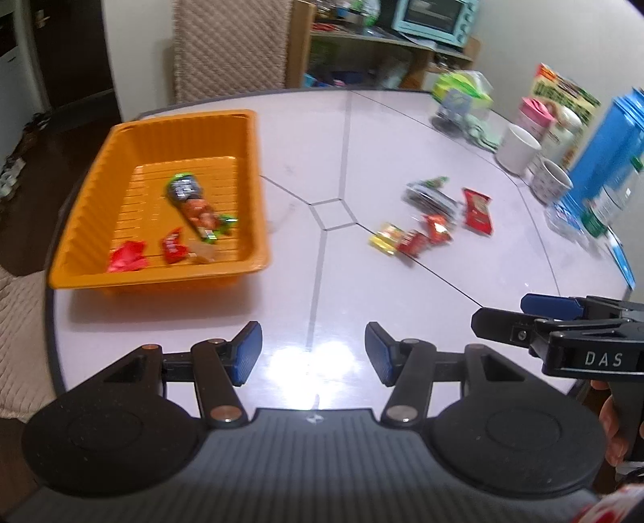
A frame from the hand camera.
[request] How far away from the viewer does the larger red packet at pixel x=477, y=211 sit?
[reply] around 38.8 cm
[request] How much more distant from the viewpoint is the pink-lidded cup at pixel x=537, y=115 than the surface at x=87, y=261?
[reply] around 23.3 cm
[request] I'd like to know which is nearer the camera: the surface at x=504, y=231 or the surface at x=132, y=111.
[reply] the surface at x=504, y=231
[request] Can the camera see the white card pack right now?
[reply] no
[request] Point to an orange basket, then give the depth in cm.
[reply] x=100, y=225, 28.6 cm
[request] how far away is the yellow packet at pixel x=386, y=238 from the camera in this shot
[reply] around 35.5 cm
